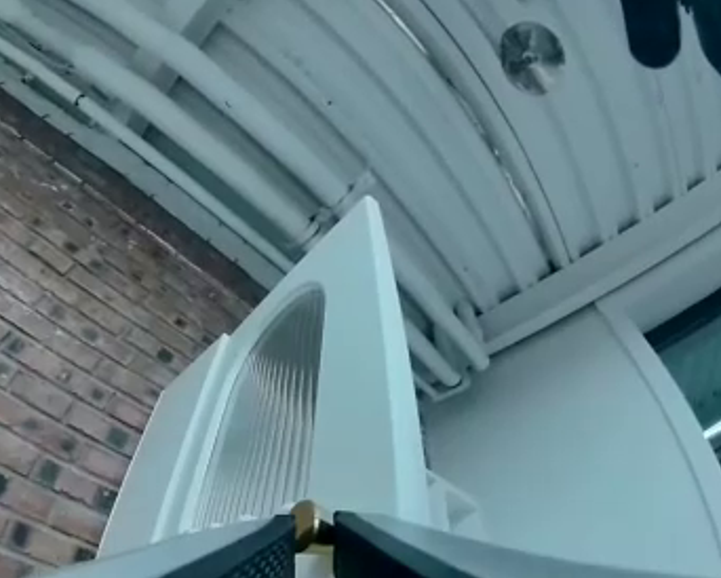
Question: Tell me which of pixel column 171, row 110 and pixel column 566, row 382 sits nearer to the lens.
Answer: The closer one is pixel column 171, row 110.

Question: Tell me which of pixel column 547, row 330 and pixel column 563, row 182 sits nearer to the lens.
Answer: The closer one is pixel column 563, row 182.

Question: Tell me which of pixel column 528, row 235 and pixel column 239, row 264 sits nearer to the lens.
Answer: The closer one is pixel column 239, row 264.

Question: Find the distance between pixel column 228, row 110 and the camera.
Answer: 2.7 feet.

Question: How distant is pixel column 171, row 110 from pixel column 228, row 110?
Answer: My estimate is 0.6 feet.

Question: need distance pixel column 239, row 264 to pixel column 528, row 235
Answer: Close to 4.4 feet.

Question: Estimate the true distance between pixel column 563, row 182 and pixel column 566, row 382.
Answer: Approximately 3.0 feet.

